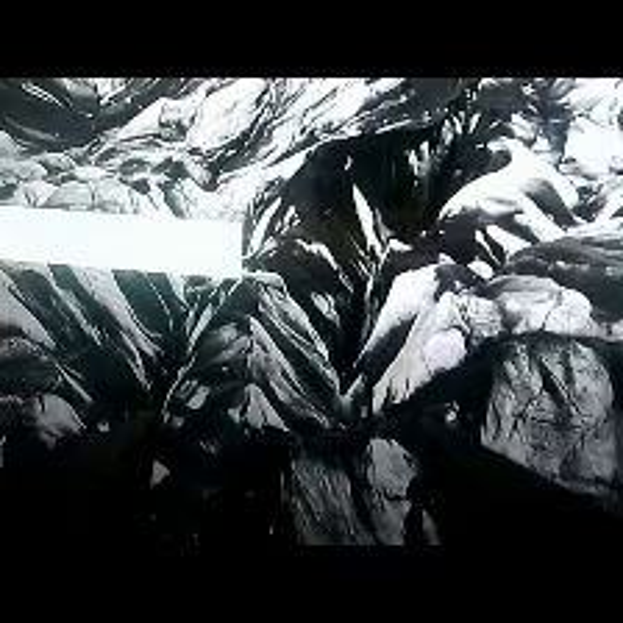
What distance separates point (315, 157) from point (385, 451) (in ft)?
0.488

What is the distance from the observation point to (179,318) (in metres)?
0.321

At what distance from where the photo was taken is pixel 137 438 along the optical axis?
0.167 m

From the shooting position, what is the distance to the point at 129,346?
330 millimetres

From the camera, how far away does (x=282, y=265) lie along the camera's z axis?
0.302 m

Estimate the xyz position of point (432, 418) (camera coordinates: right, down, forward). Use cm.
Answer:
(7.9, 3.6, 31.4)

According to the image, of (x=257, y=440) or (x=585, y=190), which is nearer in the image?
(x=585, y=190)

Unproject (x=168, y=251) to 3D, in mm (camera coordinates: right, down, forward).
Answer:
(-50, -46, 310)

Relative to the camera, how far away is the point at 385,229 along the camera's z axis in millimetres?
288

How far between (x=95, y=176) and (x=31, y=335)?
3.65 inches

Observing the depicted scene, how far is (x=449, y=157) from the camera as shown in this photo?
0.898 ft

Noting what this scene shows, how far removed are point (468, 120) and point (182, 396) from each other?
18.9cm

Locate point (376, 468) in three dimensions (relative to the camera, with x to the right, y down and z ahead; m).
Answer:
(0.054, 0.063, 0.328)

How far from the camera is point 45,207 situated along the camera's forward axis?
312 millimetres

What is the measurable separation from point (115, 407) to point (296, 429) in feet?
0.323

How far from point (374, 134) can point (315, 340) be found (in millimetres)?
98

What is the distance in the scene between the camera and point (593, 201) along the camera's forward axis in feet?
0.884

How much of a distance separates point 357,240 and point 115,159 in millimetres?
119

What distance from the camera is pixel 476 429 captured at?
31.1 centimetres
